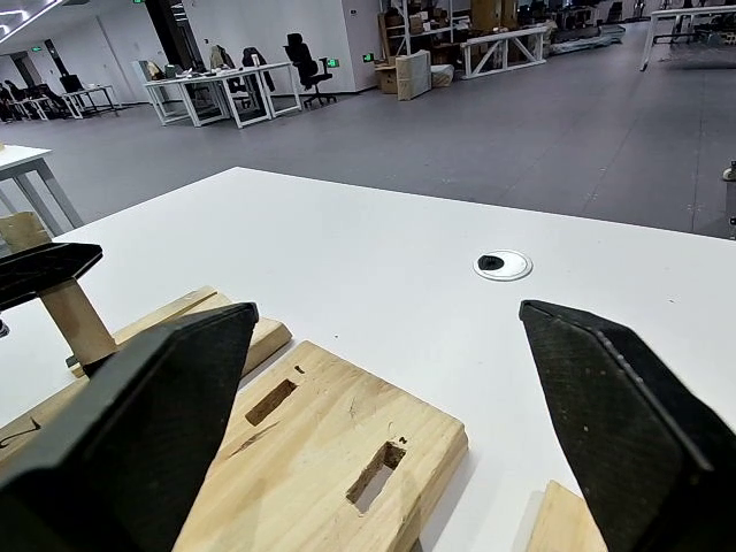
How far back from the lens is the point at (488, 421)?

approximately 22.5 cm

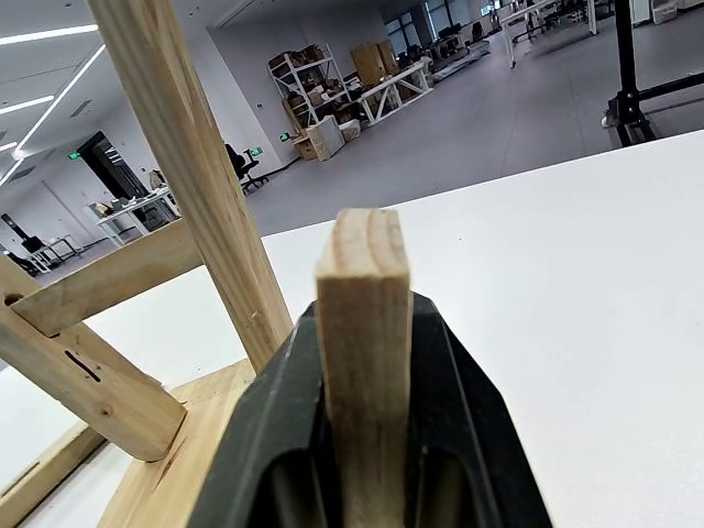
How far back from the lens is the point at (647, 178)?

approximately 26.6 cm

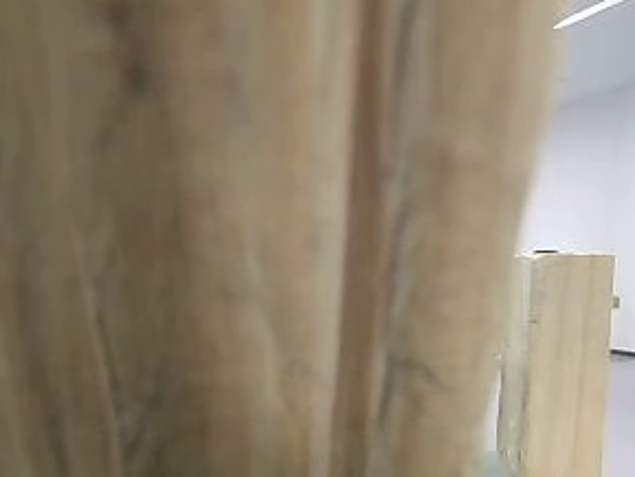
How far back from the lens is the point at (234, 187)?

approximately 5.7 cm

